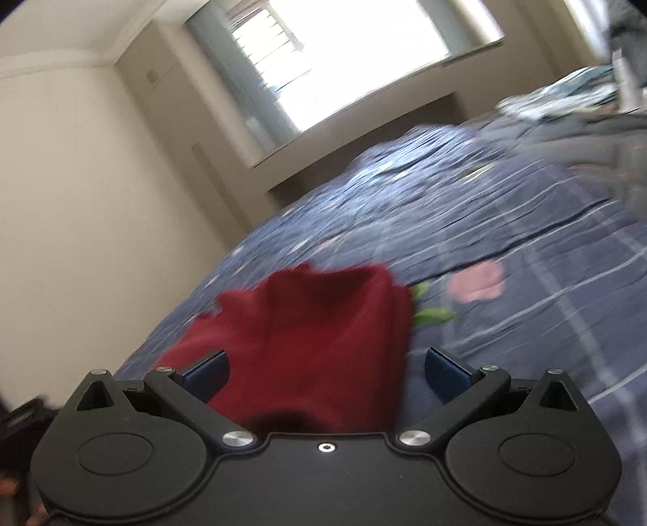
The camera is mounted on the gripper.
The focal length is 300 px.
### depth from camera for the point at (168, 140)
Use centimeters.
That's 186.3 cm.

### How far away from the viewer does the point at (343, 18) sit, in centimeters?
The point at (343, 18) sits about 172.1 cm away.

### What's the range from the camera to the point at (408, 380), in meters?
The depth is 0.139 m.

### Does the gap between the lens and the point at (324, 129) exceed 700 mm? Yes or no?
yes

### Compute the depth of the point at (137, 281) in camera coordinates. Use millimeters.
About 1479 mm.

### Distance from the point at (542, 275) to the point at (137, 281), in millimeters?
That's roughly 1799 mm.

